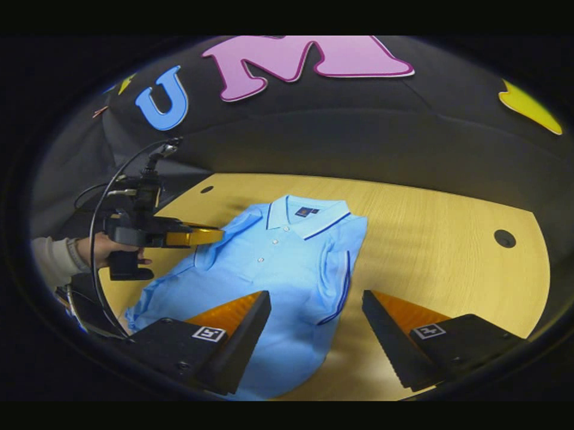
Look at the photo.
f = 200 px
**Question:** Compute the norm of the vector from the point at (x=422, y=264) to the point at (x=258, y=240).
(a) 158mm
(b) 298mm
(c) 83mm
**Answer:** (b) 298mm

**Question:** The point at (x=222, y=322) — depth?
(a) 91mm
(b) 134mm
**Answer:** (a) 91mm

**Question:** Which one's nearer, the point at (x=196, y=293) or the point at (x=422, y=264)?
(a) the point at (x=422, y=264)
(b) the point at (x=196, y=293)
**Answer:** (a) the point at (x=422, y=264)

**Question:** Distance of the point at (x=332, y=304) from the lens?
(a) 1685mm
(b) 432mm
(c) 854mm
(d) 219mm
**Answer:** (d) 219mm

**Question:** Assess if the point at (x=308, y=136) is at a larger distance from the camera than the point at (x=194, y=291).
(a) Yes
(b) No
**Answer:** (a) Yes

